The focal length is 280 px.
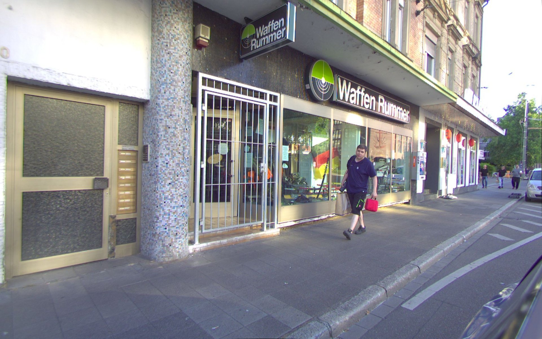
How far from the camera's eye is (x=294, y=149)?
26.3 feet

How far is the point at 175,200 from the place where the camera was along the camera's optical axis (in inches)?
155

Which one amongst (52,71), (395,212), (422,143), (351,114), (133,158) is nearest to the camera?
(52,71)

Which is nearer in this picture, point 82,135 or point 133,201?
point 82,135

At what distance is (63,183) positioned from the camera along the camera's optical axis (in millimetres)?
3577

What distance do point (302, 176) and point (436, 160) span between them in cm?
866

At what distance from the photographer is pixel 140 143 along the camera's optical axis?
421 cm

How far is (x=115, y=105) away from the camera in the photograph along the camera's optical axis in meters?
3.98

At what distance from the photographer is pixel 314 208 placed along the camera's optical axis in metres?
6.28

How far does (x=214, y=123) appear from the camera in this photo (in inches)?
175

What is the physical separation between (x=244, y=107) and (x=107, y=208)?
3189mm

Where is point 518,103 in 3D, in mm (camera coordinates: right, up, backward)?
(44952, 10771, -50198)

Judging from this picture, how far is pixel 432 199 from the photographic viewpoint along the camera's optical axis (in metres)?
11.6

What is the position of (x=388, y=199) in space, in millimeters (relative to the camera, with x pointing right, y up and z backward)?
(3894, -1027, -8973)

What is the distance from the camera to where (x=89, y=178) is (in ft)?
12.4

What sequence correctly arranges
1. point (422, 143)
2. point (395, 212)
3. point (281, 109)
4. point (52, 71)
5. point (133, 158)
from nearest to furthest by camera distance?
1. point (52, 71)
2. point (133, 158)
3. point (281, 109)
4. point (395, 212)
5. point (422, 143)

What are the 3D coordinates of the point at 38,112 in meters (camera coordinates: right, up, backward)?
(-2.77, 0.62, -3.39)

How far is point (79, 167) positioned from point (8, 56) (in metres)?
1.38

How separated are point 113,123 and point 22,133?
3.25ft

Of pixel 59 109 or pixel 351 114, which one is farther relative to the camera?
pixel 351 114

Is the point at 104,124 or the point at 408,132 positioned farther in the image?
the point at 408,132

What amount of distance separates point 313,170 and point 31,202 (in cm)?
599

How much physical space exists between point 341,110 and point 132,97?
4808 mm
